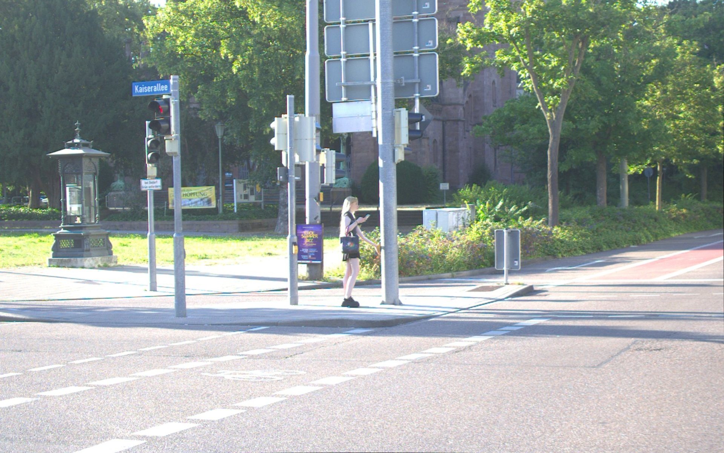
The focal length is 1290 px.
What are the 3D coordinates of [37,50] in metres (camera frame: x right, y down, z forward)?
(-15.87, -8.39, 63.60)

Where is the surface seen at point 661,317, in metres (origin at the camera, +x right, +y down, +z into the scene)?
(4.22, 1.33, 18.07)

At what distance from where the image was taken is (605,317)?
18.5 m

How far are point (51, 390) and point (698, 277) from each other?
766 inches

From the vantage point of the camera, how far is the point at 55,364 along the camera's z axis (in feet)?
42.4

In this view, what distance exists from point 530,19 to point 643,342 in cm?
2732

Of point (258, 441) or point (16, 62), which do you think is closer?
point (258, 441)

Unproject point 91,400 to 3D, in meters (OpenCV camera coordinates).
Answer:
(-2.16, 1.42, 10.40)

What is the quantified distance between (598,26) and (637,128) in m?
9.81

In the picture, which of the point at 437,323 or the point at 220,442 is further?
the point at 437,323

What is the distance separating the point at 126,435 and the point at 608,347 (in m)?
7.06

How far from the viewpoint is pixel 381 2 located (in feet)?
70.4

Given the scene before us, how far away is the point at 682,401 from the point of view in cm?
1012

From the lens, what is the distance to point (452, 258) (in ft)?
107

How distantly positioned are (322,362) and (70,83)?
51988 millimetres

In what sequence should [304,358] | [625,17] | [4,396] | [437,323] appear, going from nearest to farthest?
[4,396], [304,358], [437,323], [625,17]

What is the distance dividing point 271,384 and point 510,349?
3735 millimetres

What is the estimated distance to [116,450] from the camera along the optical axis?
820 centimetres

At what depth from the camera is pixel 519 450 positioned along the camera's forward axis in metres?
8.13

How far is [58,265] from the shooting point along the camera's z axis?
3222 cm

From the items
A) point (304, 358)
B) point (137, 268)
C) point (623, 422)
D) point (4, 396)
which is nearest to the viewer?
point (623, 422)

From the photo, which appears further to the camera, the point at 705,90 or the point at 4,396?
the point at 705,90

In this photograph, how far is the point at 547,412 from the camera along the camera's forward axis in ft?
31.5
